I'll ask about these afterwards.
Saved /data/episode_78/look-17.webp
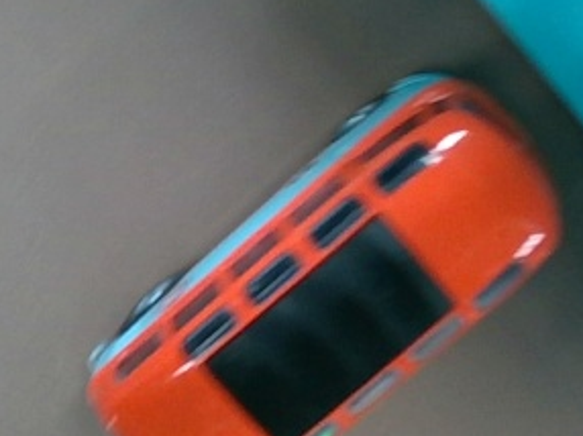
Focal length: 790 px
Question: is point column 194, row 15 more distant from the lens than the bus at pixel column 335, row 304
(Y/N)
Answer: Y

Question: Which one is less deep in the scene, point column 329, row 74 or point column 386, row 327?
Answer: Point column 386, row 327

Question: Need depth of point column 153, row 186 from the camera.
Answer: About 21.3 cm

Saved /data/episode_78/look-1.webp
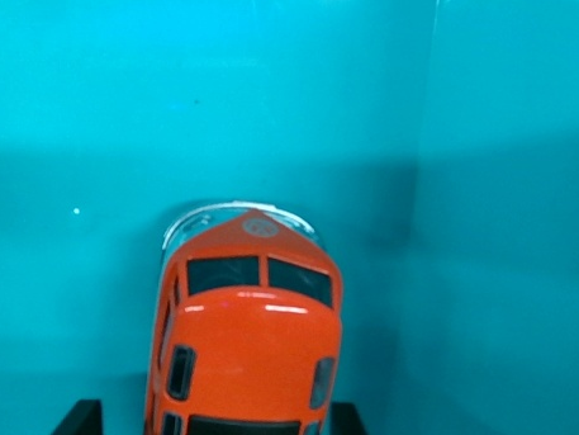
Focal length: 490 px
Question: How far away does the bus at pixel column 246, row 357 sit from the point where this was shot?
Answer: About 11.4 cm

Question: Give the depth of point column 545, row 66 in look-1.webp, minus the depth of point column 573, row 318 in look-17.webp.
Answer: -11.5 cm

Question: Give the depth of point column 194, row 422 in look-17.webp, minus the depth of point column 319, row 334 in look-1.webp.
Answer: 5.3 cm

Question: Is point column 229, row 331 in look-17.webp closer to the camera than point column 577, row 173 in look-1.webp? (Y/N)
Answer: N

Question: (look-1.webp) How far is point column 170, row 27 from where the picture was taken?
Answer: About 14.3 cm

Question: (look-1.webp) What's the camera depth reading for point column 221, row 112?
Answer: About 15.1 cm

